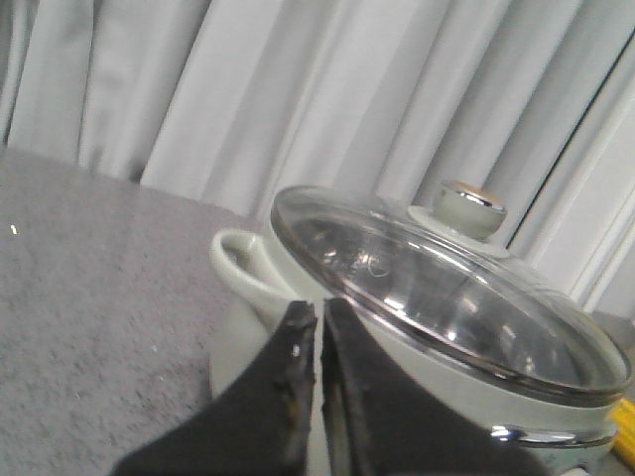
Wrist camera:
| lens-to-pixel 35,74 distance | 58 cm |
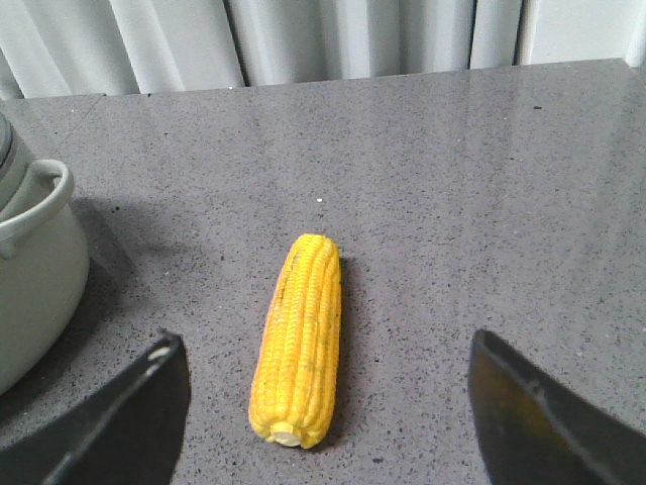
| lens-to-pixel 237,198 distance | 49 cm |
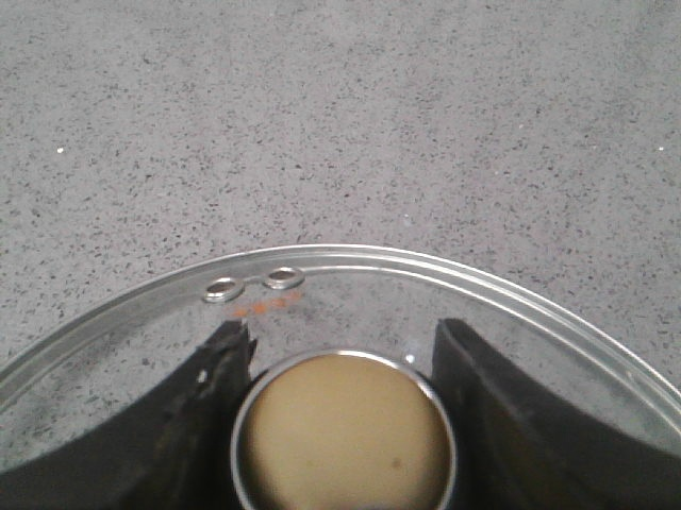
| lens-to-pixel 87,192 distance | 26 cm |
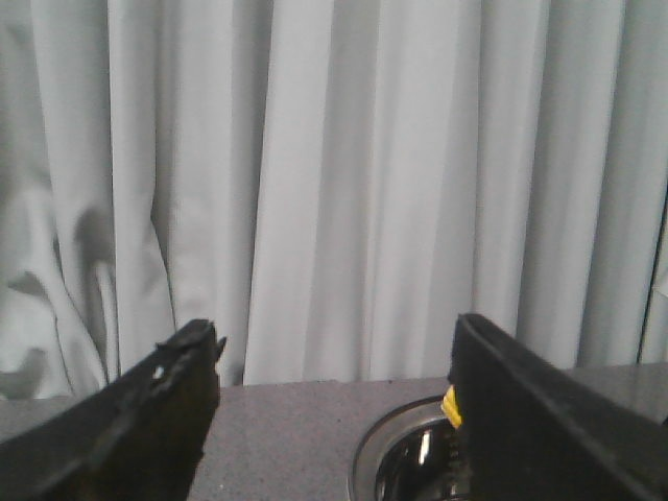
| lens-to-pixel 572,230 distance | 77 cm |
